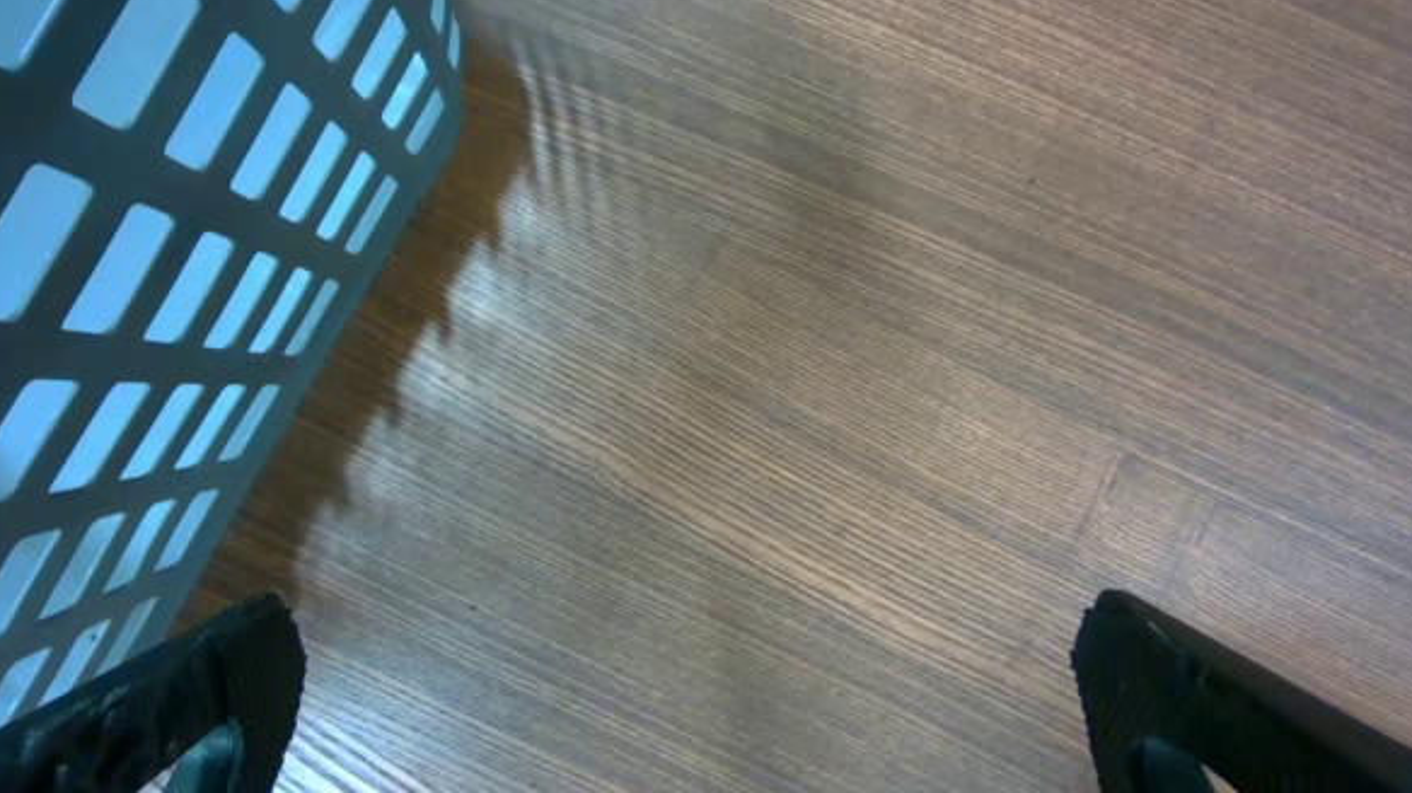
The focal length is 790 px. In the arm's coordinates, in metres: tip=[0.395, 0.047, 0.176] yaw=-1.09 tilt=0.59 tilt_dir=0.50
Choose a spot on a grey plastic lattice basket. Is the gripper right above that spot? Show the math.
Grey plastic lattice basket: pixel (189, 76)
Spot straight below the gripper: (697, 522)
Gap right in the picture ≈ -0.090 m
Gap up in the picture ≈ 0.089 m
Picture right, in the arm's axes = (cos(yaw), sin(yaw)) = (cos(-1.09), sin(-1.09)) = (0.462, -0.887)
Picture up, in the arm's axes = (-sin(yaw), cos(yaw)) = (0.887, 0.462)
Move = gap right × picture right + gap up × picture up = -0.090 × (0.462, -0.887) + 0.089 × (0.887, 0.462) = (0.037, 0.121) m
Goal = tip + move = (0.395, 0.047) + (0.037, 0.121) = (0.432, 0.168) m
Length of the move = √(0.037² + 0.121²) = 0.127 m
Lined up (within 0.02 m)? 0.127 ≥ 0.02, so no
